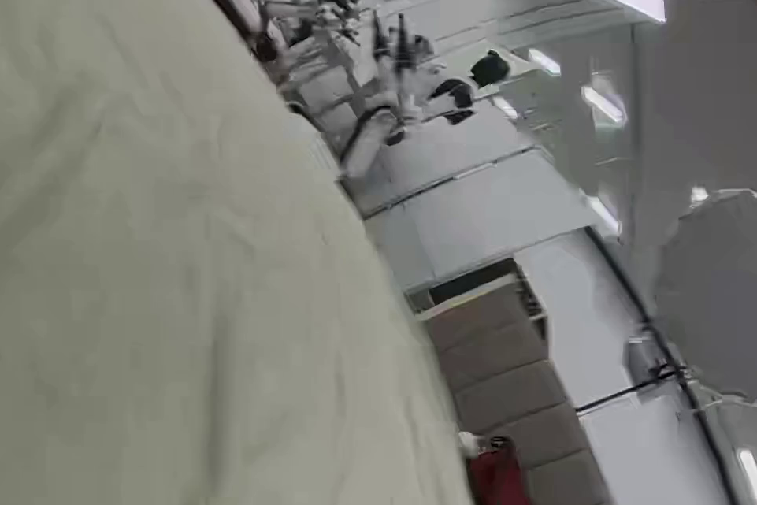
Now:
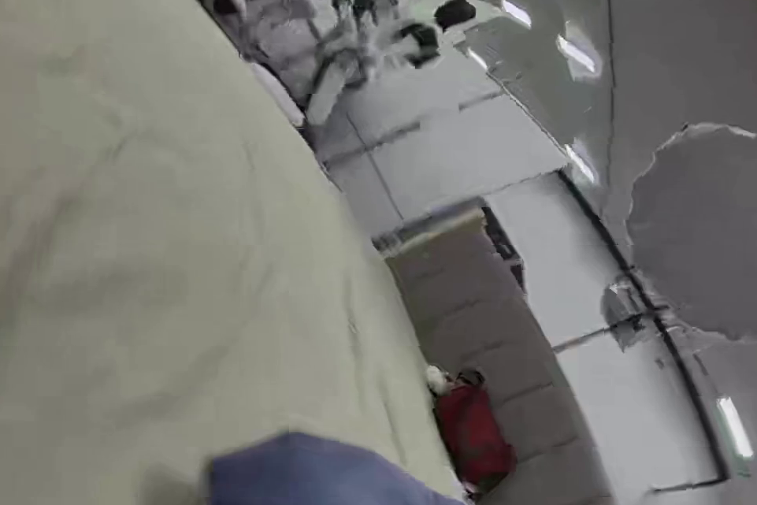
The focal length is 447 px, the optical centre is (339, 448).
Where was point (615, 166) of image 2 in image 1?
[639, 221]
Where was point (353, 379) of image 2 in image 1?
[417, 465]
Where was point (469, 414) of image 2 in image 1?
[499, 479]
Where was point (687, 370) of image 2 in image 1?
[706, 423]
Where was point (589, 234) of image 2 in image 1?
[612, 286]
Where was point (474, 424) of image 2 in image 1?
[504, 489]
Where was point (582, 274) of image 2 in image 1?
[604, 327]
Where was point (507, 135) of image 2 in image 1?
[537, 193]
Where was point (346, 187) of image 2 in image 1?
[384, 243]
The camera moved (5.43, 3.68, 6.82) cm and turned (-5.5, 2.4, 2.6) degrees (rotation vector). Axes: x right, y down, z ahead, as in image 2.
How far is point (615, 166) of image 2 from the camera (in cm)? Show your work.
Same point in image 1: (639, 221)
Lens distortion: too large to triangulate
Depth: about 634.8 cm
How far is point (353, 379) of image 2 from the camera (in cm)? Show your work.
Same point in image 1: (417, 465)
Lens distortion: small
With the camera's turn undone = (417, 465) rotated by (5.5, -2.4, -2.6) degrees = (398, 419)
Shift in x = 398 - 353 = 45 px
Pixels from centre = 398 - 339 = 59 px
Depth = (focal length * move right - pixels from centre * move ahead) / shift = (447 * 5.43 - 59 * 6.82) / 45 = (2427.21 - 402.38) / 45 = 2024.83 / 45 = 45.0 cm
